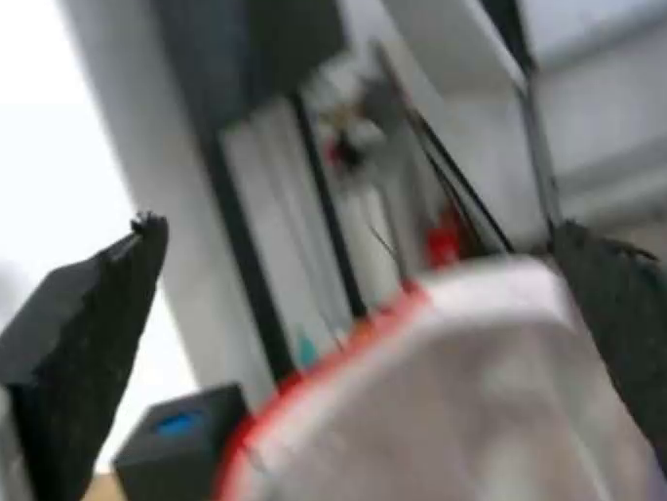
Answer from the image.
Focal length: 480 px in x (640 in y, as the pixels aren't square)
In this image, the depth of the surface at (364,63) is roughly 280 centimetres.
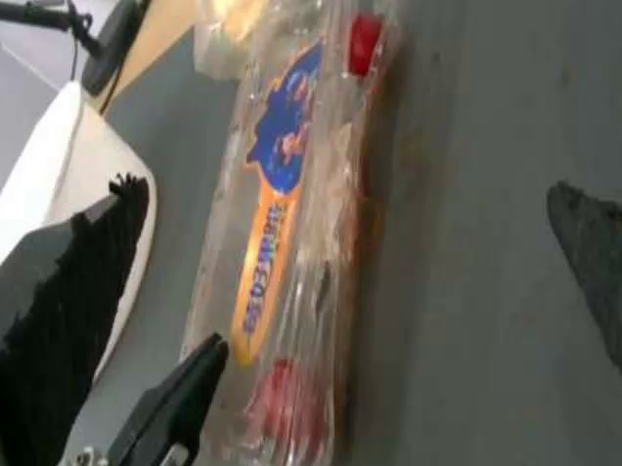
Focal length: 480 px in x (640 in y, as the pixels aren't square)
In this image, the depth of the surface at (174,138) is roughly 46 centimetres.
